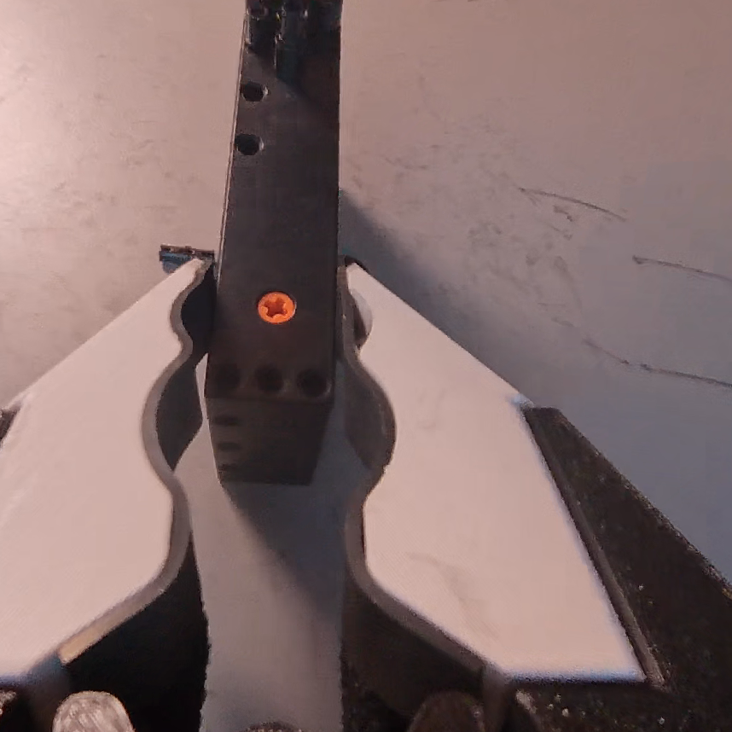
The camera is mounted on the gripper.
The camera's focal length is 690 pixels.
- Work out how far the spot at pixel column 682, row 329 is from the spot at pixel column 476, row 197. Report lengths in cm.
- about 7.2 cm
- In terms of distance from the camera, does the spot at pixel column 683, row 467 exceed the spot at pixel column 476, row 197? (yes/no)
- no
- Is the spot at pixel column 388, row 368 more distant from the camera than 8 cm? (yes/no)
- yes
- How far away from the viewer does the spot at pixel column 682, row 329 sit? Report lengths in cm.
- about 21.3 cm
